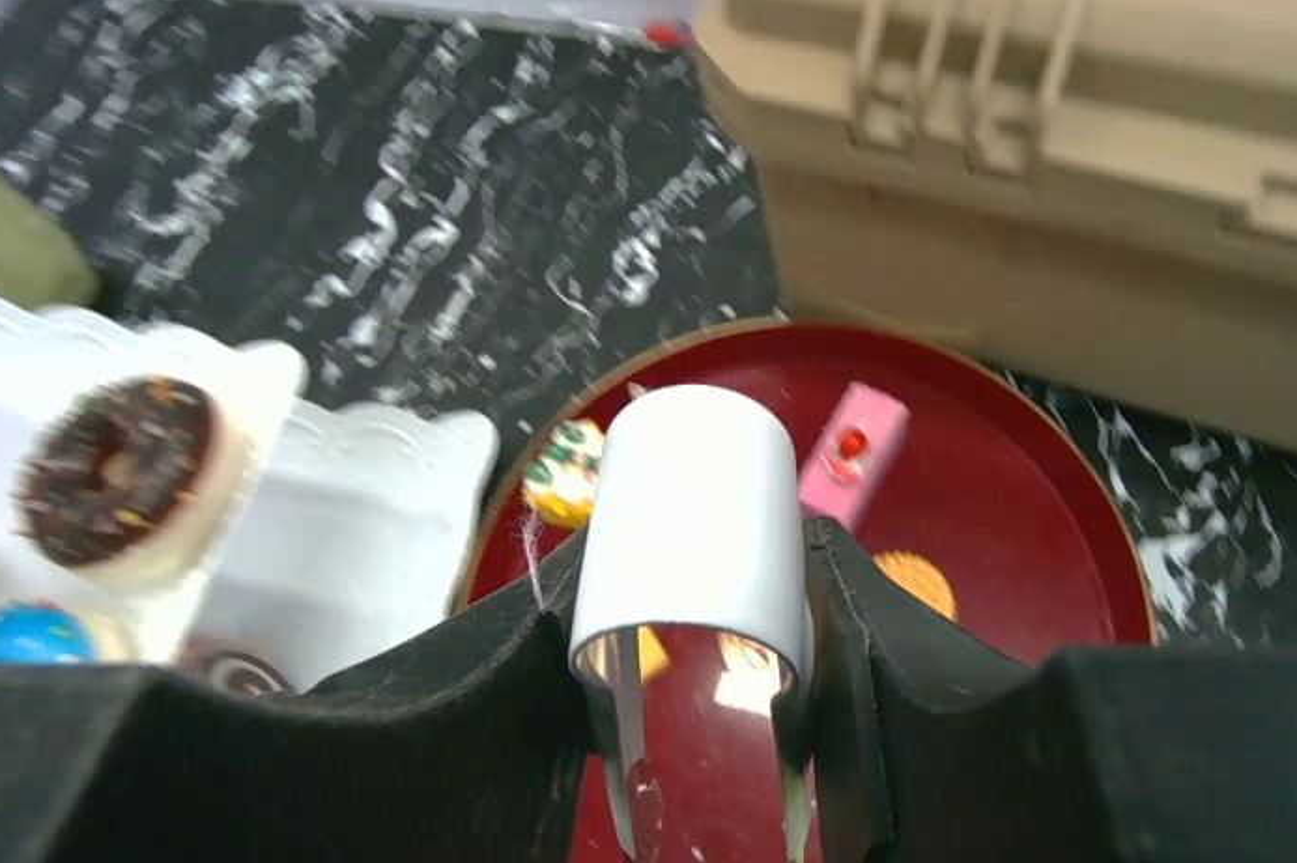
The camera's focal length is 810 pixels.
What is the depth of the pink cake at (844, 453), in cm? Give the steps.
True size ≈ 3.3 cm
Edges: (819, 441), (884, 473)
Size in pixels = √((884 - 819)² + (473 - 441)²) = 72 px
Distance from the camera = focal length · true size / size in pixels = 810 · 3.3 / 72 = 37.1 cm
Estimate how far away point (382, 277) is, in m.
0.482
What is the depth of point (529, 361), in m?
0.448
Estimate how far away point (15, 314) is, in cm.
30.2
